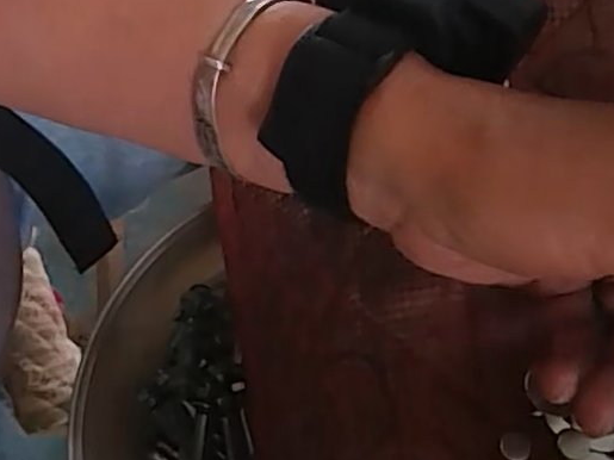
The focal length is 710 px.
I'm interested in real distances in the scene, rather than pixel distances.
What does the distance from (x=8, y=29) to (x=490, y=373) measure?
199 mm

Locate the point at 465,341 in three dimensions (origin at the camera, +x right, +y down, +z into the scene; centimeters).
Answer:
(5.7, 4.0, 25.1)

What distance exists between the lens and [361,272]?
0.270m

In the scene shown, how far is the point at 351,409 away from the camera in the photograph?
259 mm

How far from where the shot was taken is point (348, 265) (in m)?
0.276

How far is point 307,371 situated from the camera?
0.282 m

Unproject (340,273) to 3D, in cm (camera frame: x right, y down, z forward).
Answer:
(1.3, 1.7, 27.7)

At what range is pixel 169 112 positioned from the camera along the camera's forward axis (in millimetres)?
232

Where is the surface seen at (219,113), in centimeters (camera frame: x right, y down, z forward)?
(-2.6, -3.5, 21.4)

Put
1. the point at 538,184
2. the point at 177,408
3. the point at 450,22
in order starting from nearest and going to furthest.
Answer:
1. the point at 538,184
2. the point at 450,22
3. the point at 177,408

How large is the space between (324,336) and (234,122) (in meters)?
0.100

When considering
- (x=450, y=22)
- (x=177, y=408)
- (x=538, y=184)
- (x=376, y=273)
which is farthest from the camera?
(x=177, y=408)

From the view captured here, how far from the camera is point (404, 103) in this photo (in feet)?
0.605

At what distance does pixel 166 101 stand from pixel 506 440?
16.2cm

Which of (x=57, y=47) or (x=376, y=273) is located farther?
(x=376, y=273)

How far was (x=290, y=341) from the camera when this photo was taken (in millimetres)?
296

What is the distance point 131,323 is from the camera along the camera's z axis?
0.459m

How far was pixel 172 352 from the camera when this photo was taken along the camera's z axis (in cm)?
51.8

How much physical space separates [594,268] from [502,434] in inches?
3.66

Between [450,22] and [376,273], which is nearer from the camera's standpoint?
[450,22]

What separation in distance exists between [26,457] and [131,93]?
25.7cm

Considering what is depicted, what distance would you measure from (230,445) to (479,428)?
27.7cm

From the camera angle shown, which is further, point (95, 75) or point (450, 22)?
point (95, 75)
